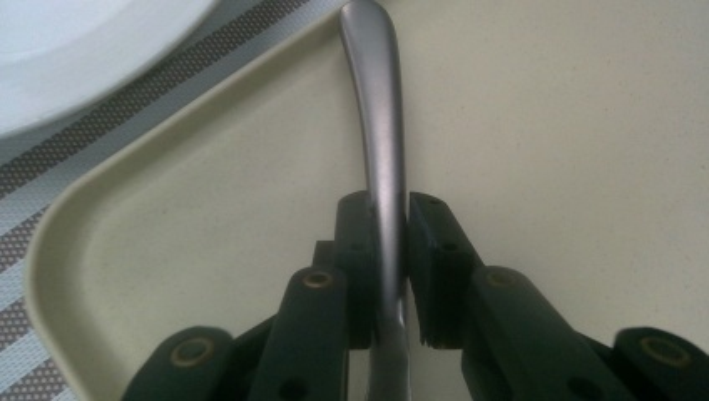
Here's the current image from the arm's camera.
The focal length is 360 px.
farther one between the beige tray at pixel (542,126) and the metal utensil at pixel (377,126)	the beige tray
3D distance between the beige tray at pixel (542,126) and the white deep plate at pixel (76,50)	0.162m
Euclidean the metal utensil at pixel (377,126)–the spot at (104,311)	0.107m
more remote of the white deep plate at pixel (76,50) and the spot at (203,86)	the spot at (203,86)
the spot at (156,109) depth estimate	0.136m
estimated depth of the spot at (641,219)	0.133m
